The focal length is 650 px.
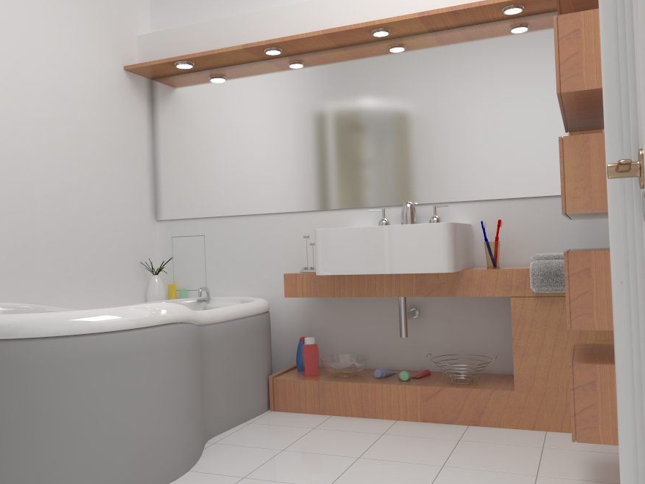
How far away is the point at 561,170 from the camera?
2.05 m

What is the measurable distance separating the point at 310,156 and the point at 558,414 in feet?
5.98

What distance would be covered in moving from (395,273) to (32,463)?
1613mm

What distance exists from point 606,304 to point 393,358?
1604 mm

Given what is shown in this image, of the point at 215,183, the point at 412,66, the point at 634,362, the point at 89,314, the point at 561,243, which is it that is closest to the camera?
the point at 634,362

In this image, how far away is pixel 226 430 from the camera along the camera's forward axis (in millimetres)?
3007

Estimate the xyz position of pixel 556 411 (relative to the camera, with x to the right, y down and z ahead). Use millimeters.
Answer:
(1008, 731, 2830)

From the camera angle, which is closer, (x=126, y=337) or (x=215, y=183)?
(x=126, y=337)

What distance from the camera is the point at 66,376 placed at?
2.11m

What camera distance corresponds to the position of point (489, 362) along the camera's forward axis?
3.03 metres

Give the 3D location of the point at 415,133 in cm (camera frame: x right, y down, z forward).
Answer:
(48, -57, 341)

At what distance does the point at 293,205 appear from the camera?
367 centimetres

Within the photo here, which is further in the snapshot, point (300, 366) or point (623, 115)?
point (300, 366)

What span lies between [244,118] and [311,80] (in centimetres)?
46

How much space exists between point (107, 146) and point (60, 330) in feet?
5.80

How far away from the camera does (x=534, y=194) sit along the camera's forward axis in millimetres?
3185

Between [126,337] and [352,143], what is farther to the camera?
[352,143]

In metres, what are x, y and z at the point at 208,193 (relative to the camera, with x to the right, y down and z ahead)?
(-0.69, -0.29, 3.89)

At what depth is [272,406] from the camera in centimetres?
334

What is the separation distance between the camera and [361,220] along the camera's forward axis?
3.53 metres

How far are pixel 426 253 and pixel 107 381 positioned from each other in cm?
142

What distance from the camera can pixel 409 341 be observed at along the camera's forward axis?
344cm

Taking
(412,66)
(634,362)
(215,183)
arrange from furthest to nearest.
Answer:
(215,183)
(412,66)
(634,362)
